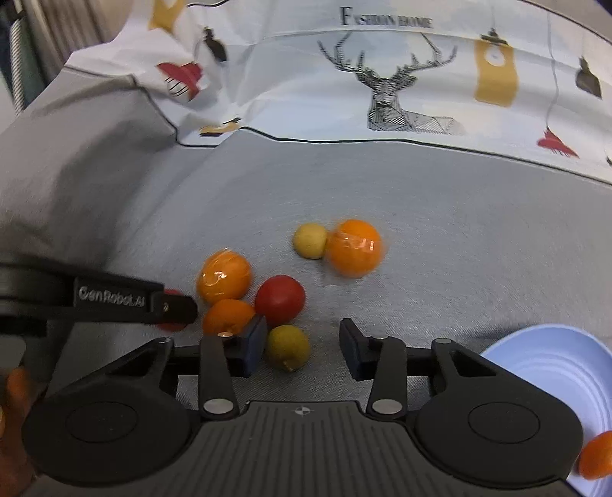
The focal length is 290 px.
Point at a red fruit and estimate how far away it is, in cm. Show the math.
Location: (281, 297)
Opposite edges: (263, 283), (295, 316)
Size in the image = √((295 − 263)² + (316 − 283)²) = 46 px
Real size ≈ 2.9 cm
Depth = focal length × real size / size in the image = 290 × 2.9 / 46 = 18.3 cm
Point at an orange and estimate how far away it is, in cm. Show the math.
Location: (224, 276)
Opposite edges: (202, 268), (247, 290)
Size in the image = √((247 − 202)² + (290 − 268)²) = 50 px
Real size ≈ 3.4 cm
Depth = focal length × real size / size in the image = 290 × 3.4 / 50 = 19.7 cm
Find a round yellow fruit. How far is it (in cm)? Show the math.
Location: (309, 237)
Opposite edges: (306, 258), (312, 223)
Size in the image = √((312 − 306)² + (258 − 223)²) = 36 px
Real size ≈ 2.5 cm
Depth = focal length × real size / size in the image = 290 × 2.5 / 36 = 20.1 cm
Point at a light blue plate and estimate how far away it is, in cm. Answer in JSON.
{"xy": [526, 354], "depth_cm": 13.3}
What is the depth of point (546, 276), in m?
0.171
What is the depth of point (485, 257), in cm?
19.2
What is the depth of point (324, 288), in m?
0.200
